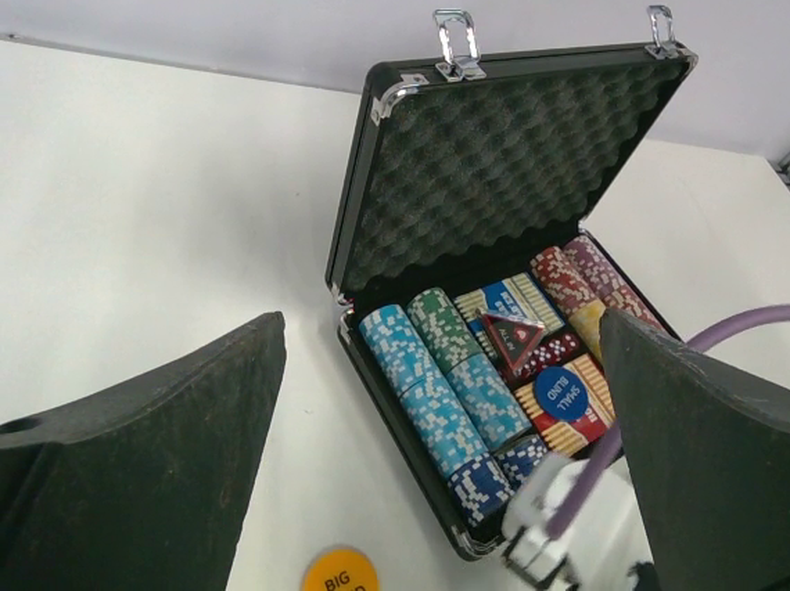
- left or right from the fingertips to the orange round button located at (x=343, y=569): left
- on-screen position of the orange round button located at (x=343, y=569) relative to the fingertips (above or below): below
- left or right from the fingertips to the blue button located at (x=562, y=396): right
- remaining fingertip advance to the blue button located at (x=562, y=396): 11.7 cm
